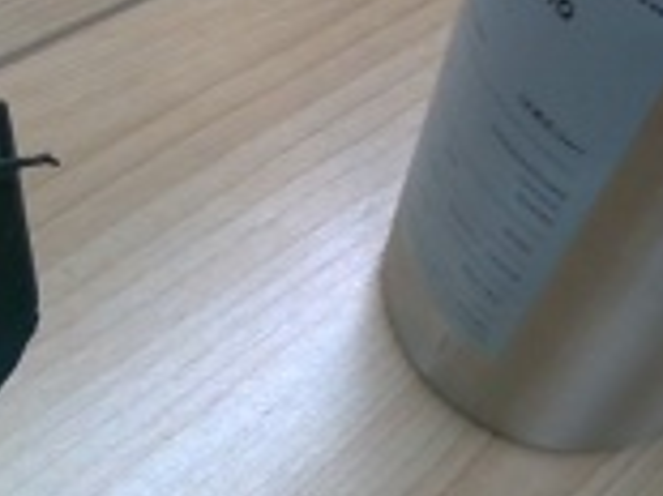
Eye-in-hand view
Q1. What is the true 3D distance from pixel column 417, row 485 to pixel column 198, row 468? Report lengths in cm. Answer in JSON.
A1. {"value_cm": 4.7}

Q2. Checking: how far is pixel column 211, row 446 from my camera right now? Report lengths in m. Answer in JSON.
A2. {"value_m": 0.209}

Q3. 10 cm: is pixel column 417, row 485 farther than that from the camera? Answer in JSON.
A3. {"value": true}

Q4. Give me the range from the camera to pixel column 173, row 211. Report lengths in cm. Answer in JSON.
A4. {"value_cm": 24.1}

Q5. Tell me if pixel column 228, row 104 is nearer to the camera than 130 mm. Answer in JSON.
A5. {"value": false}

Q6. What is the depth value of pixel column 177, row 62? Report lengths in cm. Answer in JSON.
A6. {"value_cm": 27.0}

